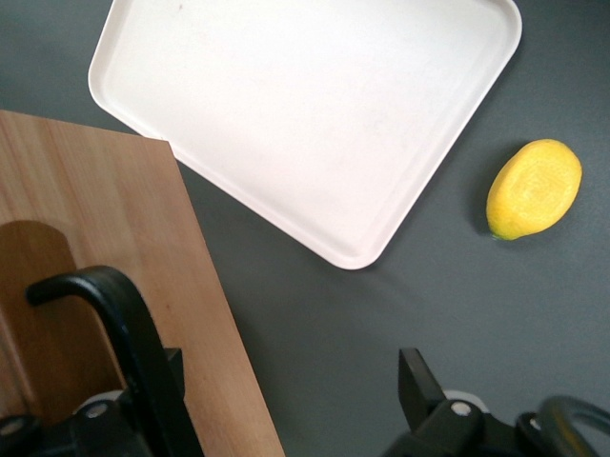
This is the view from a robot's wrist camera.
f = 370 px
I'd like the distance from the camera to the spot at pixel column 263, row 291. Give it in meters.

Estimated at 0.40 m.

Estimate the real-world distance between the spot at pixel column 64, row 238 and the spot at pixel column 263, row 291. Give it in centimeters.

approx 27 cm

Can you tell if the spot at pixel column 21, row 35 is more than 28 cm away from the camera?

yes

